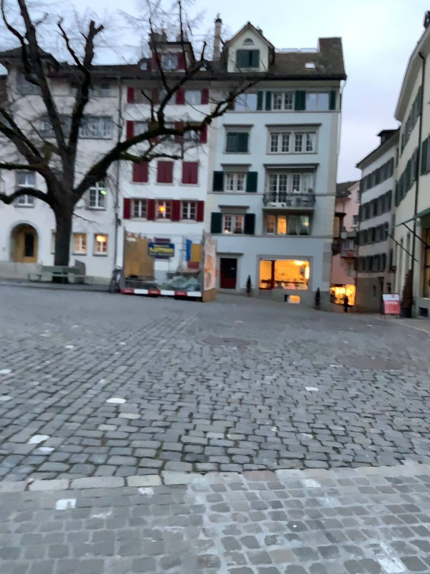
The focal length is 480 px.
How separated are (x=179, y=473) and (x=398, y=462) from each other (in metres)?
1.50

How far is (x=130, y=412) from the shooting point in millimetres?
3992

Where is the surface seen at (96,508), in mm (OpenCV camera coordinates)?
(-591, 1143, 2402)

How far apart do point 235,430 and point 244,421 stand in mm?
240

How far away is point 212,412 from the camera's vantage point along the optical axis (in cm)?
413

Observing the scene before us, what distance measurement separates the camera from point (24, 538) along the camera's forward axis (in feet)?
6.93

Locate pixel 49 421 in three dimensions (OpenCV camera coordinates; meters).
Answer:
(-1.27, 1.08, 3.68)

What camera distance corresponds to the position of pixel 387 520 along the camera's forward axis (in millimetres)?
2445

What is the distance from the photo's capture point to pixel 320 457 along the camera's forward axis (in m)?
3.26

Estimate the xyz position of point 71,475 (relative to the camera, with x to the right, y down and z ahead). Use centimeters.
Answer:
(-83, 113, 278)

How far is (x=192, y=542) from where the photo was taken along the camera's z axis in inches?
85.2

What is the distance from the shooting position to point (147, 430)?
3.61 metres

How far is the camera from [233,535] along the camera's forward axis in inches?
87.6

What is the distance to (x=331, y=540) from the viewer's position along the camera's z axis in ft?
7.32
